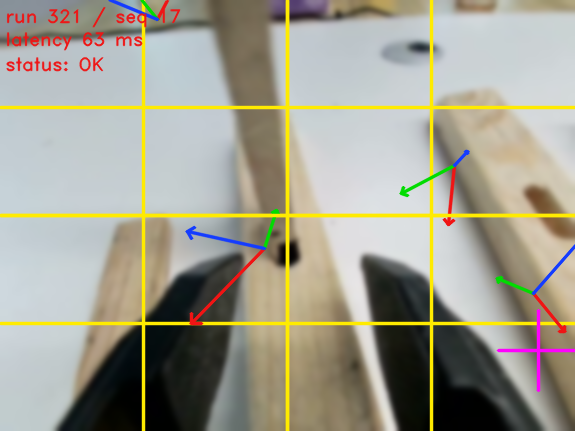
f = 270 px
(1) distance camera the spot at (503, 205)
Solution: I'd say 0.122m.
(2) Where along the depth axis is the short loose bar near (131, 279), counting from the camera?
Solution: I'd estimate 0.121m.
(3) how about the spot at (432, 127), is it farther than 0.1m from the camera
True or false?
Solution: true
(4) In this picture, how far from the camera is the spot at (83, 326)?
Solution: Depth: 0.120m.
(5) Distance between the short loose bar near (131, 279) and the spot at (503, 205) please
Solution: I get 0.169m.
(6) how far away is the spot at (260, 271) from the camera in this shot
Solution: Estimated at 0.110m.
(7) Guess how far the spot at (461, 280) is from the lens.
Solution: Roughly 0.120m from the viewpoint.
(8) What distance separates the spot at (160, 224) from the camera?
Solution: It's 0.142m away.
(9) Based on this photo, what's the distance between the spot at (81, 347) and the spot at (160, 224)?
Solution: Around 0.063m, point to point.
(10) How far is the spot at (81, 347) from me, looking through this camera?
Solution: I'd say 0.115m.
